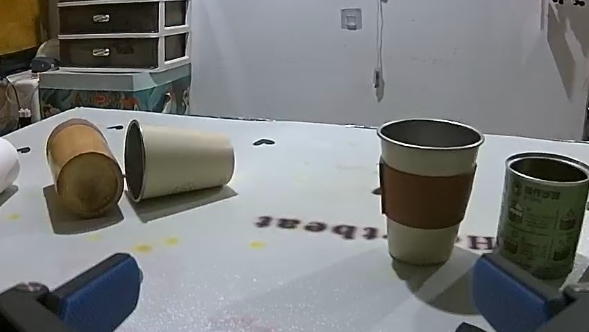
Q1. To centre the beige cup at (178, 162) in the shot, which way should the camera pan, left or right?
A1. left

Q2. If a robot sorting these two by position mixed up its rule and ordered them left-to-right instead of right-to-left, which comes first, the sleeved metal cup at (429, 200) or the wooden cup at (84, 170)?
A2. the wooden cup

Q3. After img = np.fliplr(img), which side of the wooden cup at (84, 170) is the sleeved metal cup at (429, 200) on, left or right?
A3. left

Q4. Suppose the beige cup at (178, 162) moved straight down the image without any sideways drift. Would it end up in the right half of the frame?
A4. no

